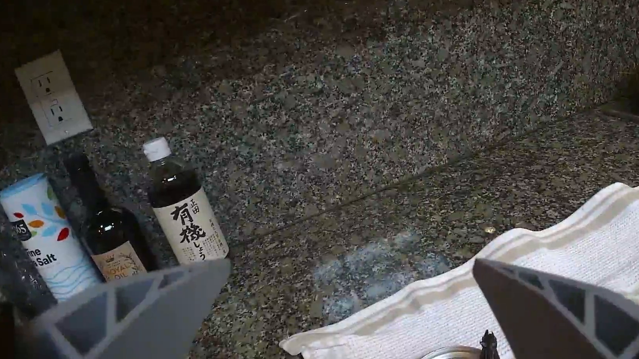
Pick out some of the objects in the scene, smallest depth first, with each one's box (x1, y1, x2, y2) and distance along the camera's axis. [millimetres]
- dark glass bottle: [64, 153, 157, 281], 448 mm
- soy sauce bottle: [143, 137, 228, 264], 452 mm
- white electrical outlet: [15, 50, 93, 144], 457 mm

